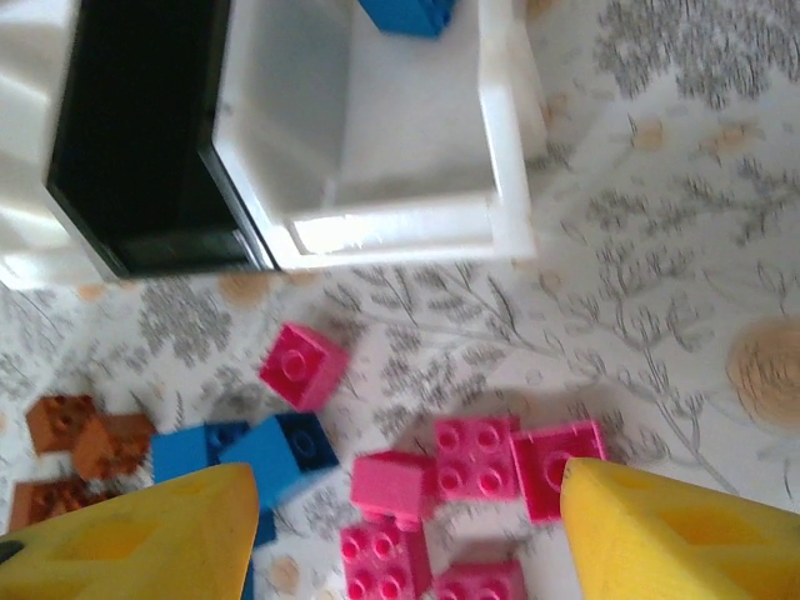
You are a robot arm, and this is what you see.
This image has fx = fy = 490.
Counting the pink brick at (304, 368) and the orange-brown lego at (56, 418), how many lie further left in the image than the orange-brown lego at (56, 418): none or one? none
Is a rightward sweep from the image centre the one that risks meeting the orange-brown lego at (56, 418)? no
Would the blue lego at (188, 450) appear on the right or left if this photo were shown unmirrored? left
